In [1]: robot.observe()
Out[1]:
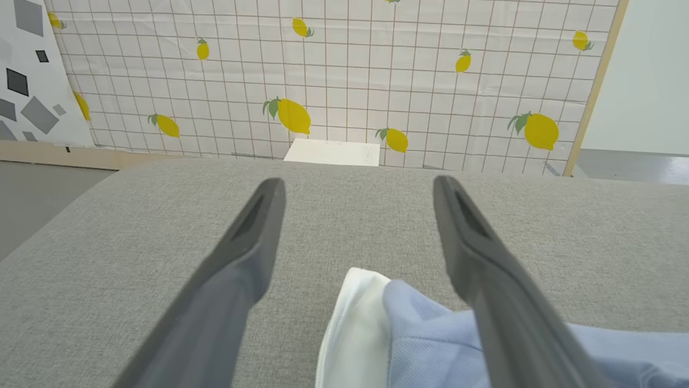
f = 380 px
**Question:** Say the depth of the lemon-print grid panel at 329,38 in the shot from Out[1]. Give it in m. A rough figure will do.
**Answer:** 0.79 m

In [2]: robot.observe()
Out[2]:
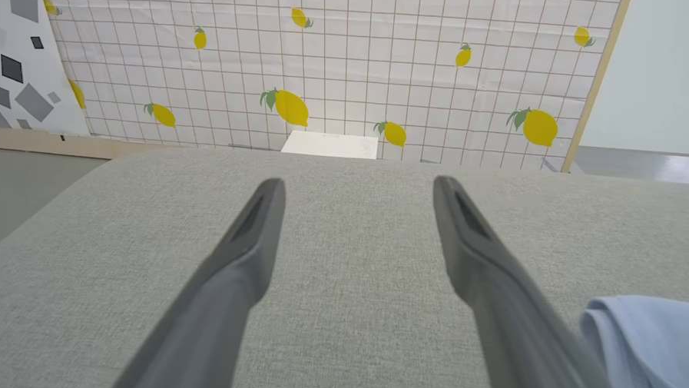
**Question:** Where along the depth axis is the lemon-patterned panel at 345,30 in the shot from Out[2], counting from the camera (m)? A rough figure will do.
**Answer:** 0.78 m

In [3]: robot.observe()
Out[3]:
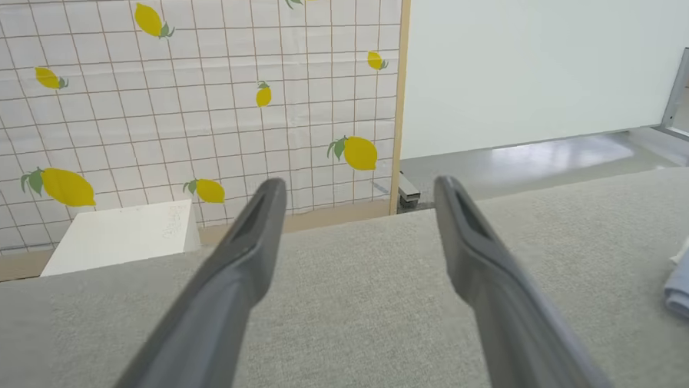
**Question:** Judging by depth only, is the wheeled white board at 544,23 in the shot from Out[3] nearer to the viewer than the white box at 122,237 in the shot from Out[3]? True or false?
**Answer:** false

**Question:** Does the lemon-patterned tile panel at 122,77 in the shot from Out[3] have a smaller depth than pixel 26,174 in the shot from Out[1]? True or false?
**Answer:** true

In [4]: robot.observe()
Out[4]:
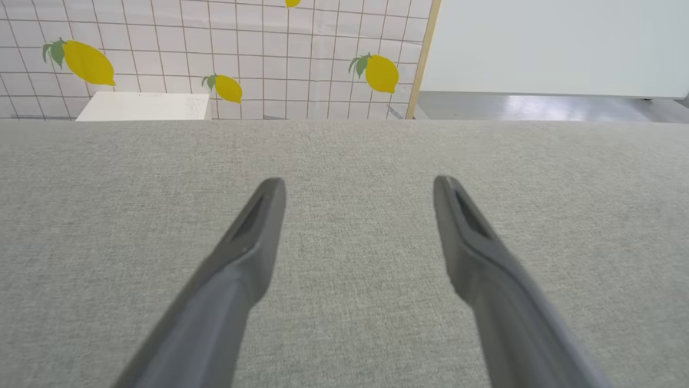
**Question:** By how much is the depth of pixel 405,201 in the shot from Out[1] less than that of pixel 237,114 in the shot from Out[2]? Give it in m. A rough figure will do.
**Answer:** 0.58 m

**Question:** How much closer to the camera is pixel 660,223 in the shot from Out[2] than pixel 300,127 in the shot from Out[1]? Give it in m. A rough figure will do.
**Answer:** 0.61 m

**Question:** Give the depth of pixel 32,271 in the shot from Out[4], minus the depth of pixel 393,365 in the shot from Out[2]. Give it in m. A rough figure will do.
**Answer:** -0.04 m

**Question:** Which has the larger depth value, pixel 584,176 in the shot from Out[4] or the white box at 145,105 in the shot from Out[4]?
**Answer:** the white box at 145,105 in the shot from Out[4]

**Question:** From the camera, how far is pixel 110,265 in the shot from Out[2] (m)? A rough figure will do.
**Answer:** 0.27 m

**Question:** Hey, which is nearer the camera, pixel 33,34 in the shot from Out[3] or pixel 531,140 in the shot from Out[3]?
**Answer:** pixel 33,34 in the shot from Out[3]

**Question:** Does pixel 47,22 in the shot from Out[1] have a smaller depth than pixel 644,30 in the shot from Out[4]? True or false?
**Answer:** true

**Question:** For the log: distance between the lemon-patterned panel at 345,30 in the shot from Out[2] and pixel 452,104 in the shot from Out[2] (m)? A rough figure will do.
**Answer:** 0.30 m

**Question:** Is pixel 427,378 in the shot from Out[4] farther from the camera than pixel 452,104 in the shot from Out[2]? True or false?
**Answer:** false

